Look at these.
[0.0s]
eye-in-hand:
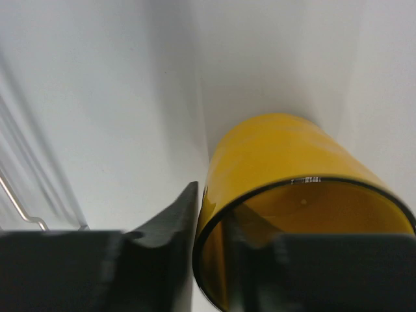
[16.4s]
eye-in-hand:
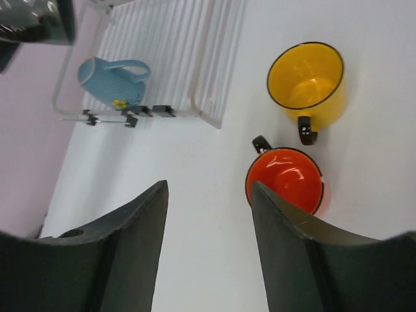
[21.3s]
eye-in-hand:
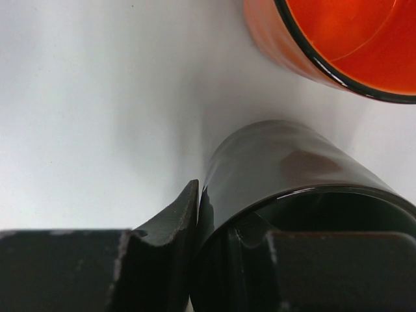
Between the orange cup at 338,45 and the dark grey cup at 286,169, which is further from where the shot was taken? I think the orange cup.
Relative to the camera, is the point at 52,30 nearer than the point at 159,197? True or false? True
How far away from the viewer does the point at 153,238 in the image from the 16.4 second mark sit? Roughly 11.0 centimeters.
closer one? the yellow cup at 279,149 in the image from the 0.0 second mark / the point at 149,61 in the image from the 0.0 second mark The yellow cup at 279,149 in the image from the 0.0 second mark is the nearer one.
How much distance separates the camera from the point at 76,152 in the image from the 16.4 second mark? 65.6 centimeters, roughly.
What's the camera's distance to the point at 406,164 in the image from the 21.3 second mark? I'd estimate 16.1 centimeters.
